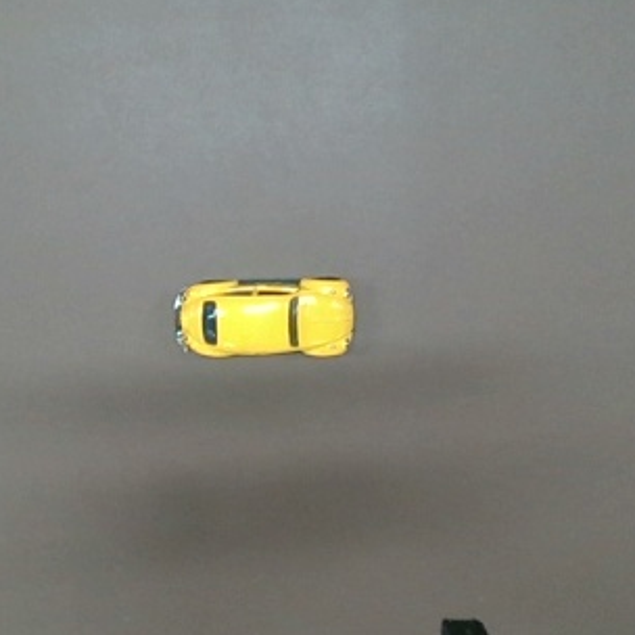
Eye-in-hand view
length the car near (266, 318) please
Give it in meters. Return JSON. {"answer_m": 0.107}
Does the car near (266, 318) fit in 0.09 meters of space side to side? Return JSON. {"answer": true}
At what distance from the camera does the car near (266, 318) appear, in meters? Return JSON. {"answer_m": 0.477}
